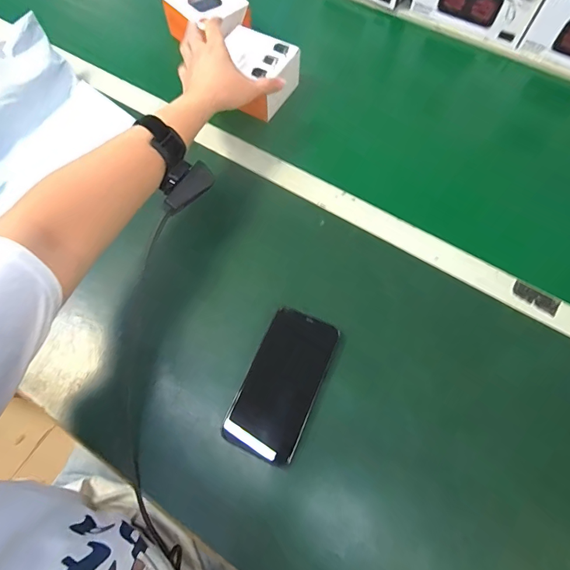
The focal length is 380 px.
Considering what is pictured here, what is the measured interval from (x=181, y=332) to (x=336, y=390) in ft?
0.63

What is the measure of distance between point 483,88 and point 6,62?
788mm

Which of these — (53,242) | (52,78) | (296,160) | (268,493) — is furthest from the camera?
(296,160)

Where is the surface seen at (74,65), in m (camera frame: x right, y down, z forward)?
(-0.344, -0.360, 0.615)

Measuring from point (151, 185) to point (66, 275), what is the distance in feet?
0.43

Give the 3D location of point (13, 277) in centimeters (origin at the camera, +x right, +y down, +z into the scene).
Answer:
(-20.0, -0.6, 27.6)

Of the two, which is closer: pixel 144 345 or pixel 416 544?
pixel 416 544

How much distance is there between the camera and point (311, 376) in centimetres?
41.6

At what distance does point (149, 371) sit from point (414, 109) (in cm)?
74.0

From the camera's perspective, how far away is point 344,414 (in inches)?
16.04

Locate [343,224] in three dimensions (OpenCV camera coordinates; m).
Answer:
(0.077, -0.080, 0.502)

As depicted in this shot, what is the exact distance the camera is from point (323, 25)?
75.3 centimetres

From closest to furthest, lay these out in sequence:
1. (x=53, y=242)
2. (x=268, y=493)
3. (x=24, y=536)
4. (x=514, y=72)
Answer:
1. (x=24, y=536)
2. (x=53, y=242)
3. (x=268, y=493)
4. (x=514, y=72)

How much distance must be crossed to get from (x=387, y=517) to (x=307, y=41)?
84.1 cm

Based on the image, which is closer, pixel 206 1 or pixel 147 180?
pixel 147 180

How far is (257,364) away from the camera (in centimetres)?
42.3

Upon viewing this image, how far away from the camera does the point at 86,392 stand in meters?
0.42

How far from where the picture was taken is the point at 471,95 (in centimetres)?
73.5

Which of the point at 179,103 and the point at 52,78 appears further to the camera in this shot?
the point at 52,78

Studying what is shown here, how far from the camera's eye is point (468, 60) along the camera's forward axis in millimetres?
689

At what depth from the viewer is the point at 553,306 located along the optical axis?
0.46 meters

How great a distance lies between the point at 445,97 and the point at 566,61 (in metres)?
0.20

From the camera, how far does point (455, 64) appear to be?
0.71 meters
